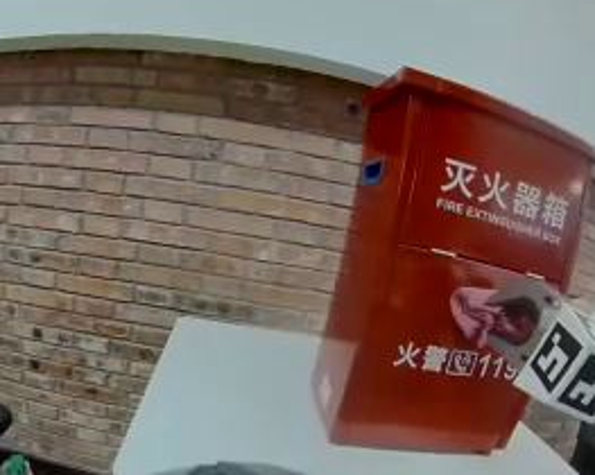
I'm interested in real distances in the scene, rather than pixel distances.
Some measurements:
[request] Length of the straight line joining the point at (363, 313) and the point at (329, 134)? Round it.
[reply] around 59 centimetres
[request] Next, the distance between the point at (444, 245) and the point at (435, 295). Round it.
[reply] around 7 centimetres
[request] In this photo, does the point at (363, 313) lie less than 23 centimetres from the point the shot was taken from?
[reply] no
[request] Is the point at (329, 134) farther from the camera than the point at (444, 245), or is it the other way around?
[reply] the point at (329, 134)
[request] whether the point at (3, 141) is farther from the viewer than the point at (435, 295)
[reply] yes
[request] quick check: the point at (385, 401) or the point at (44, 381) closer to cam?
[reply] the point at (385, 401)
